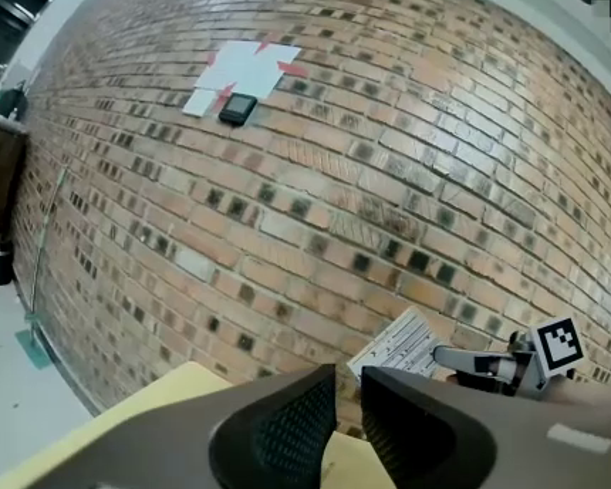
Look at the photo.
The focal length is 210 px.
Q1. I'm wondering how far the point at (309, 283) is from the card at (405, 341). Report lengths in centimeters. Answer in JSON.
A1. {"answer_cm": 27}

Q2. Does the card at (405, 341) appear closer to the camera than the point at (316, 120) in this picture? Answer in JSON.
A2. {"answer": true}

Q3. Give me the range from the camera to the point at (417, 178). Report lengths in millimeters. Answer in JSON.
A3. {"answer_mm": 456}

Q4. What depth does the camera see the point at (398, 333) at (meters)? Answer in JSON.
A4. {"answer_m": 0.28}

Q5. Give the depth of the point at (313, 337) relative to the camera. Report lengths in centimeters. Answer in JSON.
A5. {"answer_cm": 48}

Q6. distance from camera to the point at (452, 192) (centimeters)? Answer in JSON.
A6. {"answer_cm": 44}

